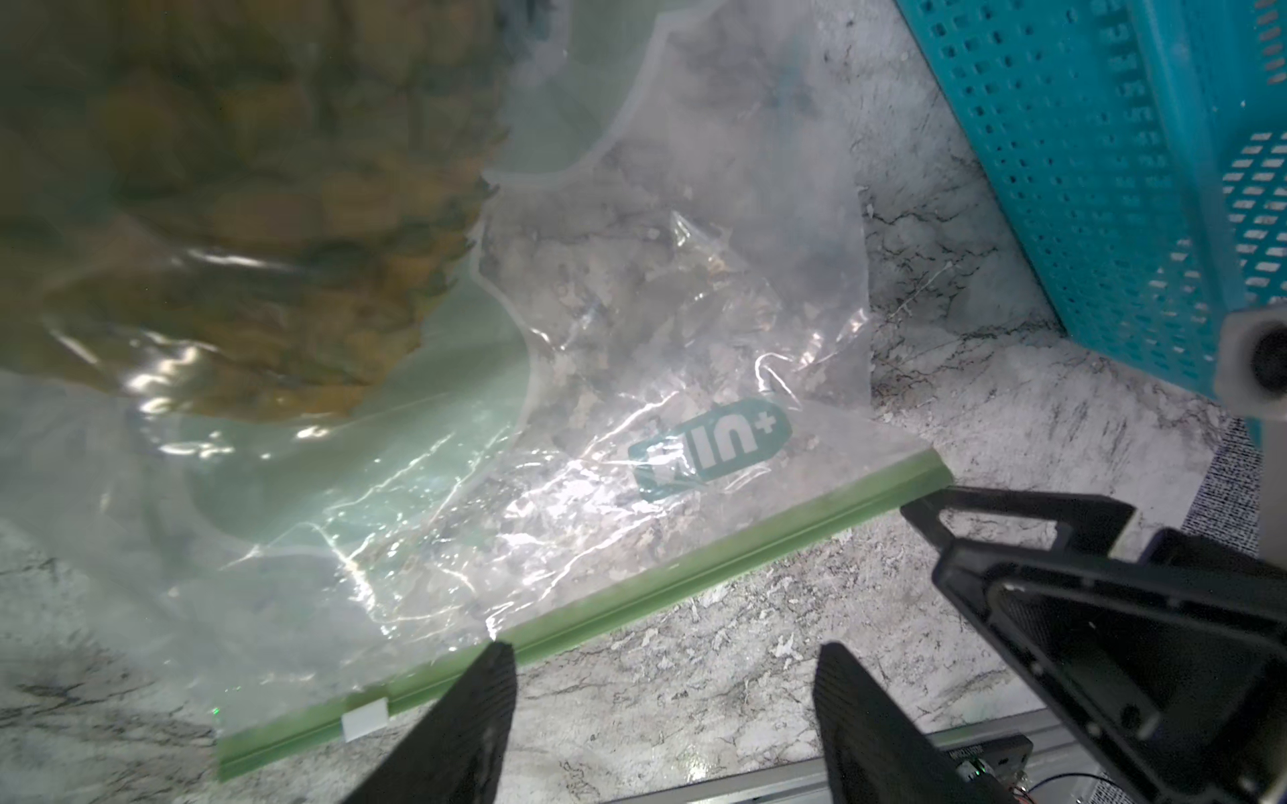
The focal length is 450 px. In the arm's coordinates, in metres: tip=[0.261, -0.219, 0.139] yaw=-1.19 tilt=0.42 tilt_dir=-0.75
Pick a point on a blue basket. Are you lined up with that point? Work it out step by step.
Blue basket: at (1123, 118)
Spot straight below the gripper: (555, 449)
Offset right in the picture ≈ 0.212 m
Offset up in the picture ≈ 0.125 m
Picture right, in the arm's axes = (cos(yaw), sin(yaw)) = (cos(-1.19), sin(-1.19)) = (0.372, -0.928)
Picture up, in the arm's axes = (-sin(yaw), cos(yaw)) = (0.928, 0.372)
Move = offset right × picture right + offset up × picture up = 0.212 × (0.372, -0.928) + 0.125 × (0.928, 0.372) = (0.195, -0.150) m
Target = tip + move = (0.261, -0.219) + (0.195, -0.150) = (0.456, -0.369) m
Length of the move = √(0.195² + (-0.150)²) = 0.246 m
Lined up (within 0.02 m)? 0.246 ≥ 0.02, so no
